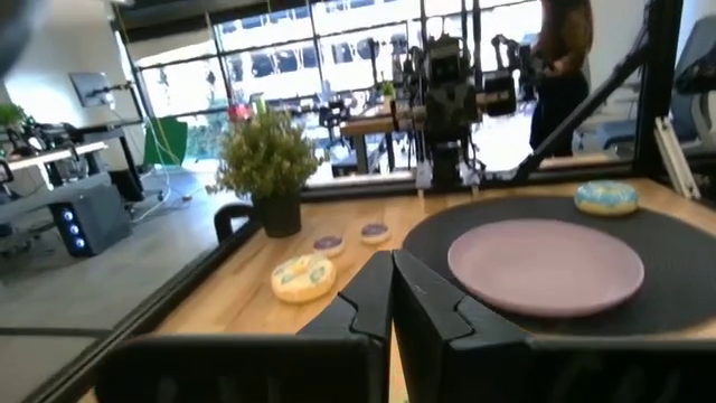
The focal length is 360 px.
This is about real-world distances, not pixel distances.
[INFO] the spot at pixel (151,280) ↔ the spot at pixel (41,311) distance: 0.6 m
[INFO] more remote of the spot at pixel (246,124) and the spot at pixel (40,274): the spot at pixel (40,274)
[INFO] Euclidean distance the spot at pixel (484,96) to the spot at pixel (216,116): 4.3 m
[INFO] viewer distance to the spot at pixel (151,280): 2.4 m
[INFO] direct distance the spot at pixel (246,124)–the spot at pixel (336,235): 0.2 m
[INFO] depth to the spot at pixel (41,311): 2.2 m
